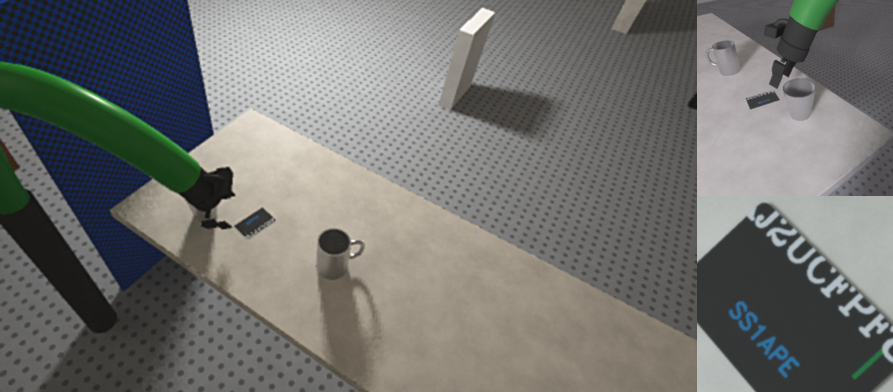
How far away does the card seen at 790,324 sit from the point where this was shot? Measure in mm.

About 179 mm.

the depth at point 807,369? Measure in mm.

The depth is 173 mm.

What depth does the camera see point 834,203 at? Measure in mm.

191 mm from the camera.

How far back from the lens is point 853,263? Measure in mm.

Its depth is about 182 mm.

